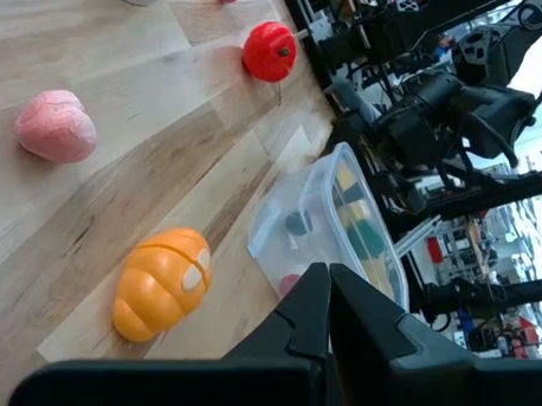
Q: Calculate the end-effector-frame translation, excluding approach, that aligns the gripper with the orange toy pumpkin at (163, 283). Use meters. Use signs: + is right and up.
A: [-0.077, -0.040]
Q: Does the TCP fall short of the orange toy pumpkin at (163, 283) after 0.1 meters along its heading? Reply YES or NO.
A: NO
